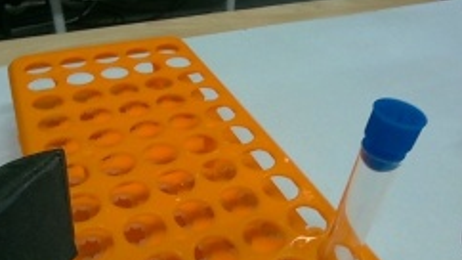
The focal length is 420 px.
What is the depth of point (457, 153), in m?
0.316
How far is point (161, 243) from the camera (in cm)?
17.1
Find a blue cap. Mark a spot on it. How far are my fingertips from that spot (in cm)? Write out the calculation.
Where the fingertips would meet: at (264, 179), depth: about 11.4 cm
Blue cap: at (396, 123), depth: about 12.3 cm
Ahead = object depth - fingertip depth = 12.3 - 11.4 = 0.9 cm
Right of the fingertips: about 4.0 cm
Down from the fingertips: about -1.6 cm
Distance = sqrt(ahead^2 + right^2 + down^2) = sqrt(0.9^2 + 4.0^2 + (-1.6)^2) = 4.4 cm
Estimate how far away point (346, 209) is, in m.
0.151
